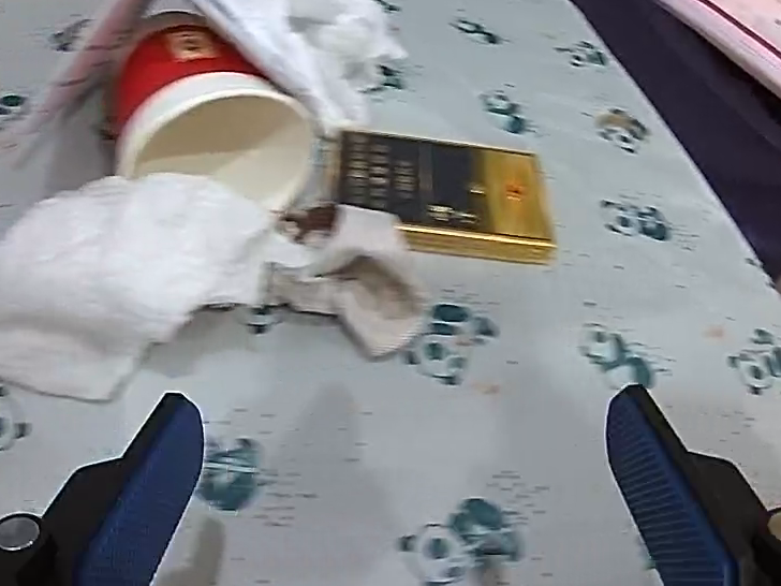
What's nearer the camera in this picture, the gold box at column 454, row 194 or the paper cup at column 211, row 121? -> The paper cup is nearer.
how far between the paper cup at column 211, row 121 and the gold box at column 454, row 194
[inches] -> They're about 4.1 inches apart.
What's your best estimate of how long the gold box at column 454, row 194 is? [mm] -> It comes to about 90 millimeters.
